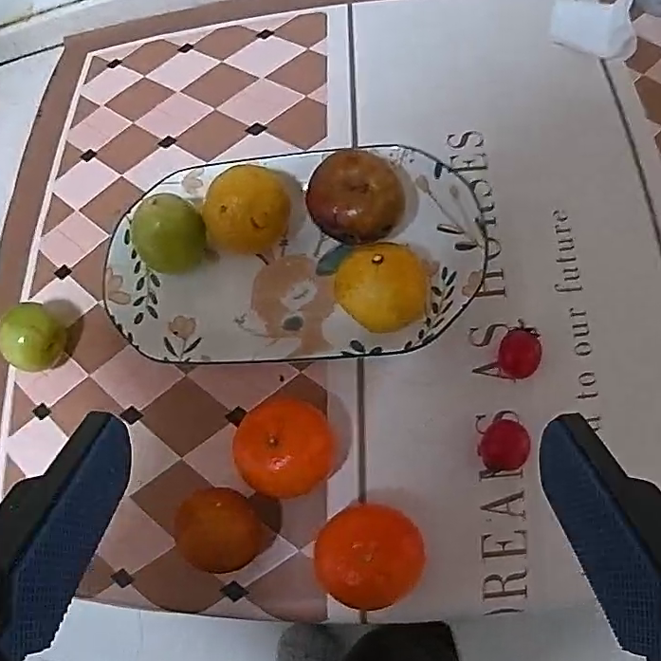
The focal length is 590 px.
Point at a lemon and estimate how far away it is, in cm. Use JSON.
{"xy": [381, 282], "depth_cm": 34.4}
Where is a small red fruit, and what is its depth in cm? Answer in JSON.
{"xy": [507, 445], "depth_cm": 32.9}
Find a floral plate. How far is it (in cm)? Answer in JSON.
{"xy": [244, 307], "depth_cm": 41.3}
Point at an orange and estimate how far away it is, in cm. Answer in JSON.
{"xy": [371, 552], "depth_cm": 29.4}
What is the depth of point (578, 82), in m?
0.46
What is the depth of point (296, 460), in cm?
32.4
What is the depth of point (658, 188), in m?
0.40
